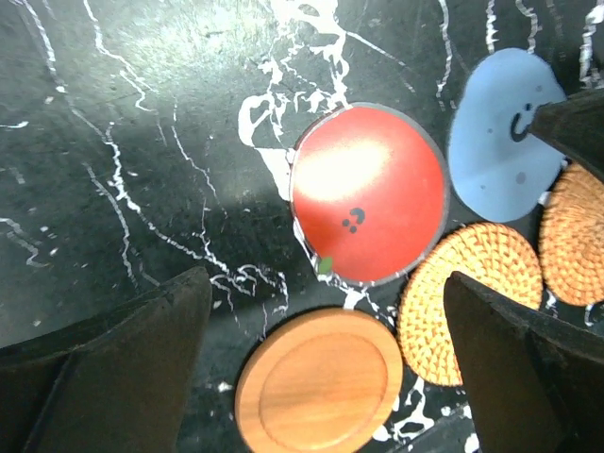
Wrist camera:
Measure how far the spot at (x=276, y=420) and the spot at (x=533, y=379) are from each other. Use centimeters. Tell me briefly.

The 3D distance between the spot at (x=276, y=420) and the spot at (x=533, y=379) comes to 15.0 cm.

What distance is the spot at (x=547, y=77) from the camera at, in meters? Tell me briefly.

The z-distance from the camera to the spot at (x=547, y=77) is 0.207 m.

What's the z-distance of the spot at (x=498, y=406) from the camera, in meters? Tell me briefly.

In this image, the depth of the spot at (x=498, y=406) is roughly 0.098 m.

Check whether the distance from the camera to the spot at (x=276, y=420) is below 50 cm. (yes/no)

yes

